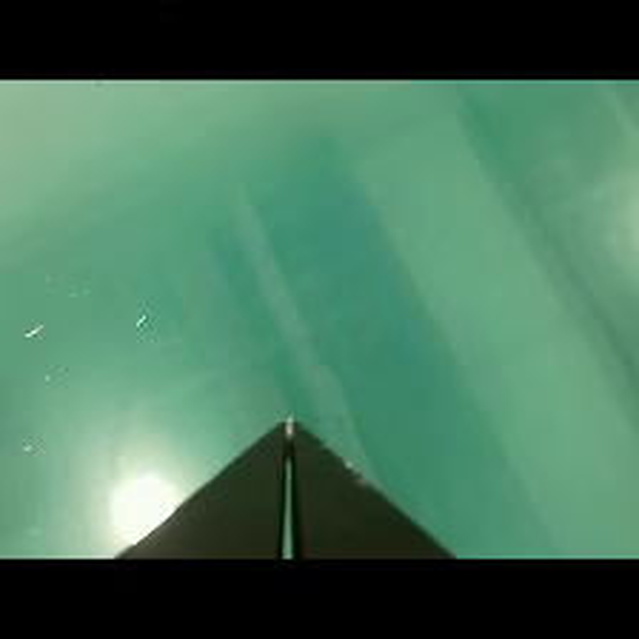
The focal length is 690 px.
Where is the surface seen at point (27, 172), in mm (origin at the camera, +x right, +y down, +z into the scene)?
(-210, -123, 531)

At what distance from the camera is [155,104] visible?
55.1 centimetres

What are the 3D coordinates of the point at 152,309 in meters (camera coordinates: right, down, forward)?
(-0.105, -0.015, 0.495)

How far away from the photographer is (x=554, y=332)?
46.4 centimetres

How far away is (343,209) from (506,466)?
212 mm

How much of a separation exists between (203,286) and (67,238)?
4.46 inches

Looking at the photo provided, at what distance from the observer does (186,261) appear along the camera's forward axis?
50.5 centimetres

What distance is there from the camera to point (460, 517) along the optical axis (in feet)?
1.43

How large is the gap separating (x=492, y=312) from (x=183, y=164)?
0.26 metres

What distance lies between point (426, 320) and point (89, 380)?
0.782ft

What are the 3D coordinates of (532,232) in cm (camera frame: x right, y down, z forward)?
(16.6, -7.0, 48.5)

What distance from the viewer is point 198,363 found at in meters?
0.48

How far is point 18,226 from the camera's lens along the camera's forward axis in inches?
20.43

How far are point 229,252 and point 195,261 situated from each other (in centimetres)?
2.6

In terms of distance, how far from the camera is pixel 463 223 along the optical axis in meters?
0.49

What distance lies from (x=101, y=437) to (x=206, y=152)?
231 mm

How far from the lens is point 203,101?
55.2cm

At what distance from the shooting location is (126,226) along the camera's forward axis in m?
0.52
